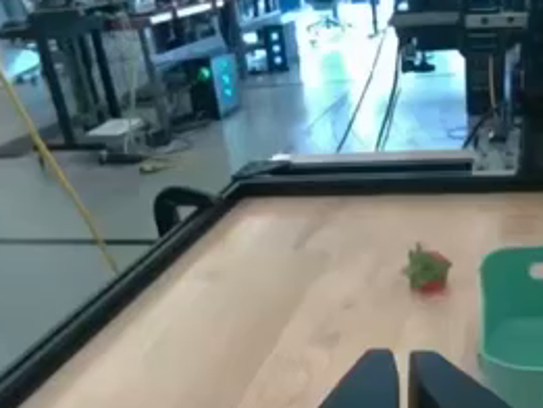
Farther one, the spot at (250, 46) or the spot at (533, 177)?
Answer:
The more distant is the spot at (250, 46).
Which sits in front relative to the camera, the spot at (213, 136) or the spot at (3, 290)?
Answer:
It looks like the spot at (3, 290) is nearer.
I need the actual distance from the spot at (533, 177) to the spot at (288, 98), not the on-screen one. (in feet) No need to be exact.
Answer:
Roughly 15 ft in a straight line.
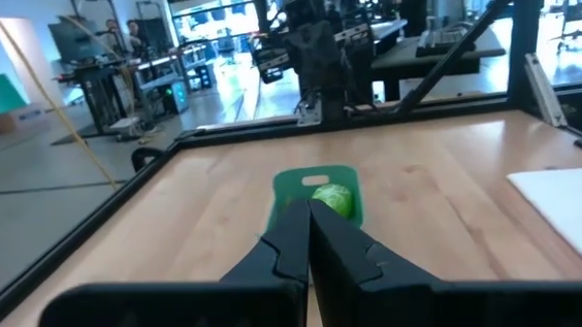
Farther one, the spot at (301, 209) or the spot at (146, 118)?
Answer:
The more distant is the spot at (146, 118).
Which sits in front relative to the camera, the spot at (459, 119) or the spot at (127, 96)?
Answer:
It looks like the spot at (459, 119) is nearer.
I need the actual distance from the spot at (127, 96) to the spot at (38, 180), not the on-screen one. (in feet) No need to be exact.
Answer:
Roughly 5 ft in a straight line.
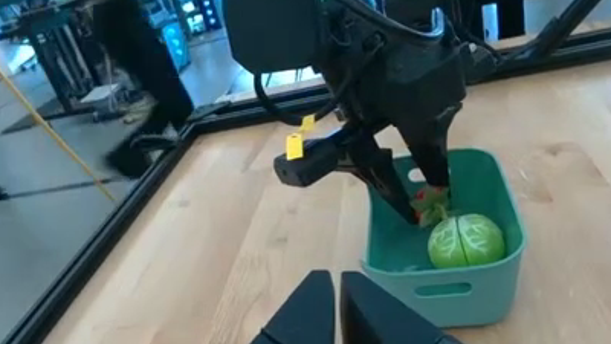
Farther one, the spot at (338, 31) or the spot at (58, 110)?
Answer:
The more distant is the spot at (58, 110).
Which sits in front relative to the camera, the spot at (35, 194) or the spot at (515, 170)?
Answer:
It looks like the spot at (515, 170) is nearer.
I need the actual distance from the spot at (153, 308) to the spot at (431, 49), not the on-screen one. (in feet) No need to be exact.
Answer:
Roughly 1 ft in a straight line.
